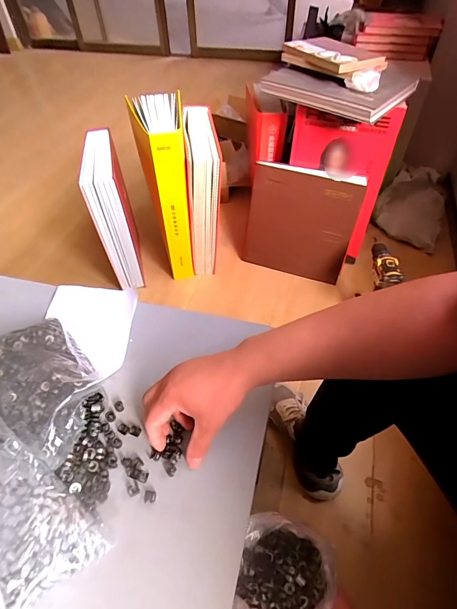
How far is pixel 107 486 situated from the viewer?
16.28 inches

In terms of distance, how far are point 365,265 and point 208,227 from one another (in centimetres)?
66.0

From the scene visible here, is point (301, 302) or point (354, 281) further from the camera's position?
point (354, 281)

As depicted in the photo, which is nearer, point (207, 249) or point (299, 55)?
point (299, 55)

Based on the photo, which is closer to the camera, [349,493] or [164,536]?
[164,536]

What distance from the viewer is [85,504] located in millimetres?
397

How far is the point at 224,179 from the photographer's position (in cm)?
156.2

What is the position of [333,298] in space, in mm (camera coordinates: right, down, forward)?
(355, -20, 1203)

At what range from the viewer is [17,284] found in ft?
2.083

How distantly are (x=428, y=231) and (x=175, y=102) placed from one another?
1.010 meters

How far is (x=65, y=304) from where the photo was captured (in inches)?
23.29

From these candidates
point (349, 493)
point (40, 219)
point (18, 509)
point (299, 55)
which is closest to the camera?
point (18, 509)

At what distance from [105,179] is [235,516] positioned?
84.6 cm

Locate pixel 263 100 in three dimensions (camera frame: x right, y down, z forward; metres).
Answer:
(0.118, -0.696, 1.219)

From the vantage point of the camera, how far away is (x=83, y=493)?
40.2cm

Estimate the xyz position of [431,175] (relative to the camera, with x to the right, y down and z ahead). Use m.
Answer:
(0.790, -0.505, 1.392)

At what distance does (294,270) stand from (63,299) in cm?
83.0

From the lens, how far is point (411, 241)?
134.2cm

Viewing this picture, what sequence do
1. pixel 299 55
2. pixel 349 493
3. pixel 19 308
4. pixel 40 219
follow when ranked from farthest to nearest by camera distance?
pixel 40 219 → pixel 299 55 → pixel 349 493 → pixel 19 308

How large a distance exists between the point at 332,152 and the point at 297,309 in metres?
0.501

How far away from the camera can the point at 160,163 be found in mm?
949

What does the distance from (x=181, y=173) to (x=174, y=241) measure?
0.236 m

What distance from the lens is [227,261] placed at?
1.292m
